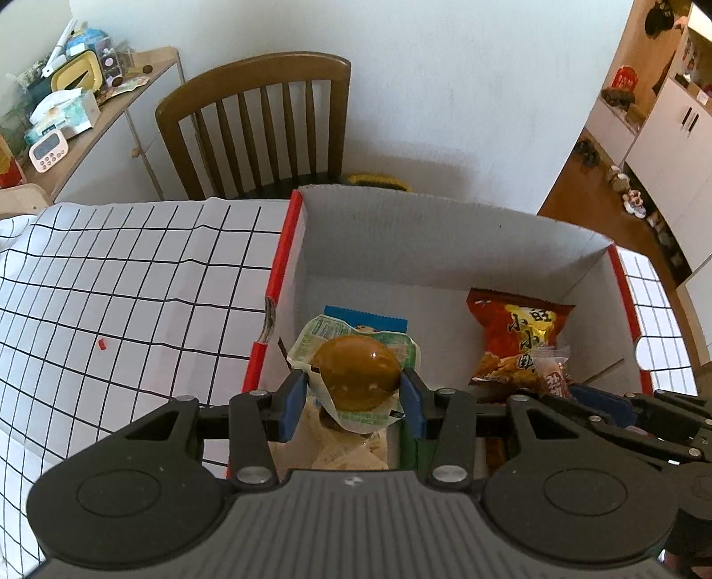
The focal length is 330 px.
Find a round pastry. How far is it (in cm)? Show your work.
Location: (359, 370)
Endpoints: (339, 336), (378, 404)
Apparent size = sqrt((378 - 339)**2 + (404 - 336)**2) = 78 px
Actual size ~ 3.6 cm
Distance = focal length * actual size / apparent size = 330 * 3.6 / 78 = 15.2 cm
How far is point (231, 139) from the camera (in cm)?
70.0
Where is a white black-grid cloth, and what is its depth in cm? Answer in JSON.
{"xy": [167, 282], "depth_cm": 31.2}
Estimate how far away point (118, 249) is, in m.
0.331
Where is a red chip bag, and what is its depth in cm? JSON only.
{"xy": [517, 324], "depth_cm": 24.5}
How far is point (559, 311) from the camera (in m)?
0.265
